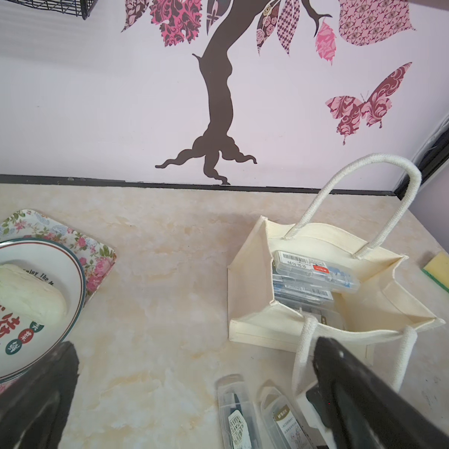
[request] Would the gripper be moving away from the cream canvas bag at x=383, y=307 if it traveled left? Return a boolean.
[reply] True
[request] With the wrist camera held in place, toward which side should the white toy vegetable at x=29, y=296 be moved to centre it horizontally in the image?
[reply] right
